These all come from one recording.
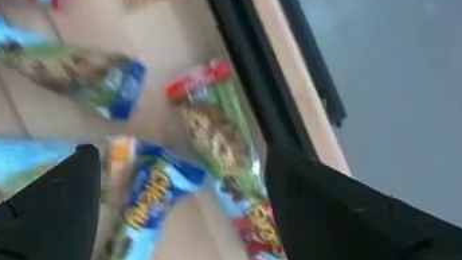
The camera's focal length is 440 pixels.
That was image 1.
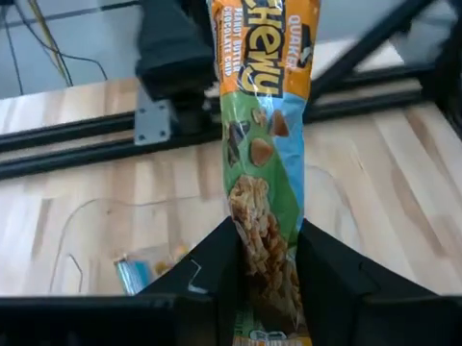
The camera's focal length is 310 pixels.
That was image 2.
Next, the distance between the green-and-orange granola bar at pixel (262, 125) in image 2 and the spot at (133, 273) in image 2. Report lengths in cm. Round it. 30
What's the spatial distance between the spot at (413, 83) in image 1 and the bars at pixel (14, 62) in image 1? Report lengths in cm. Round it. 126
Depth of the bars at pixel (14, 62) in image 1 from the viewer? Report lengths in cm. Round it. 21
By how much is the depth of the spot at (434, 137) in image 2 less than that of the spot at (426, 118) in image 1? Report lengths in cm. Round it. 91
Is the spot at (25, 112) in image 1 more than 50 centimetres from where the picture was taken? no
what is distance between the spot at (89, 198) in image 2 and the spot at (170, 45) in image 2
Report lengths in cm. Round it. 23
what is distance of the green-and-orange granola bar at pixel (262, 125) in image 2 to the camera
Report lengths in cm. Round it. 9
